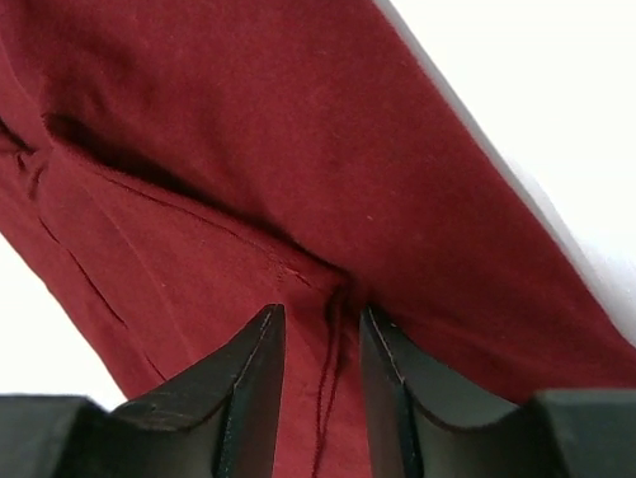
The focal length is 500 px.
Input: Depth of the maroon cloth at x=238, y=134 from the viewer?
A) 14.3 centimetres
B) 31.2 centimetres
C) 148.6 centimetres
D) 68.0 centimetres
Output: A
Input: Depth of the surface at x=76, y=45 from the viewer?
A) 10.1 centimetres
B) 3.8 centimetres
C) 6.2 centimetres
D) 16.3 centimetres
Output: D
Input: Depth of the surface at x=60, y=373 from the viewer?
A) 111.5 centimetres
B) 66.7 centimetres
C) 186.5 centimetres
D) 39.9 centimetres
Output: D
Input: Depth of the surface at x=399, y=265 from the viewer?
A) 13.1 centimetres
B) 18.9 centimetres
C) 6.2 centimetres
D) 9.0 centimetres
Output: A
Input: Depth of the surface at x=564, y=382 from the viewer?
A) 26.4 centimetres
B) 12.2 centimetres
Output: B
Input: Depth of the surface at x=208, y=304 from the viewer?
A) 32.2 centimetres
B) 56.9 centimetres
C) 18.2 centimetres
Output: C
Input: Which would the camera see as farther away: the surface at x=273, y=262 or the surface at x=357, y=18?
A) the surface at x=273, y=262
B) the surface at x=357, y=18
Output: A
